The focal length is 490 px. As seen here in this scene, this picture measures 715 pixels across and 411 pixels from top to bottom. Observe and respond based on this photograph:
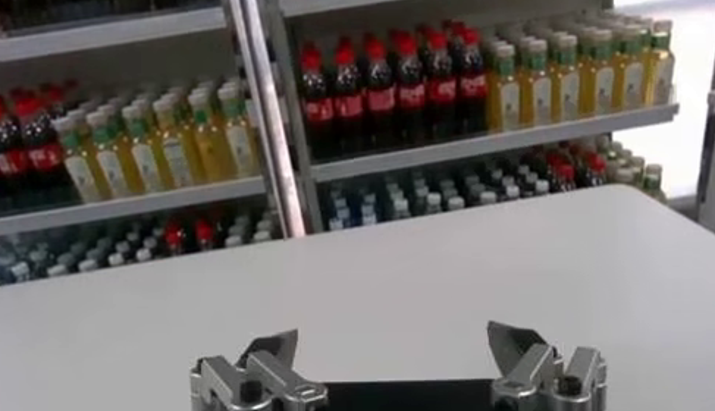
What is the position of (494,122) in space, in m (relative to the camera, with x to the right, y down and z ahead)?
(0.320, -0.193, 1.135)

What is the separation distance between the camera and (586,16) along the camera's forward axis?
4.027ft

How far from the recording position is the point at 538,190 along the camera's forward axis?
3.834 feet

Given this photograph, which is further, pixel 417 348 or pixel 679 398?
pixel 417 348

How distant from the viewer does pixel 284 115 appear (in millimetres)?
1049

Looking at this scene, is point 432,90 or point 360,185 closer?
point 432,90

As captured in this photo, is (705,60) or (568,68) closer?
(568,68)

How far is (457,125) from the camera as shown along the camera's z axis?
1.134 meters

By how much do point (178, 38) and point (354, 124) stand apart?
579 mm

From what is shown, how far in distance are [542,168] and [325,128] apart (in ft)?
1.916

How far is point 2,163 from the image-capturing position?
43.30 inches

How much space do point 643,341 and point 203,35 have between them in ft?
4.255

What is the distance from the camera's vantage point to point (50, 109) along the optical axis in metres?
1.142

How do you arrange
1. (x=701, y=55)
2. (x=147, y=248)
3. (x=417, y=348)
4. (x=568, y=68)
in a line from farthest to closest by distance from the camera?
(x=701, y=55)
(x=147, y=248)
(x=568, y=68)
(x=417, y=348)

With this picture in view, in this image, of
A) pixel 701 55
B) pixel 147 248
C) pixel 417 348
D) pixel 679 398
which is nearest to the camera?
pixel 679 398

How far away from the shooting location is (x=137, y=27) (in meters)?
1.020

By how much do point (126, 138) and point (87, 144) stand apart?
83 millimetres

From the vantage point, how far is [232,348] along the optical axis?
43.2 cm

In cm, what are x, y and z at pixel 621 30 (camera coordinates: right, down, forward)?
(59.9, -39.7, 108.9)

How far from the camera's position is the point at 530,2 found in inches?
53.68

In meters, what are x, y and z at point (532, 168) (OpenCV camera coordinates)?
(0.471, -0.100, 1.292)

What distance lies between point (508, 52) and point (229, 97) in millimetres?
621

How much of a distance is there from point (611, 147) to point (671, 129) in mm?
513
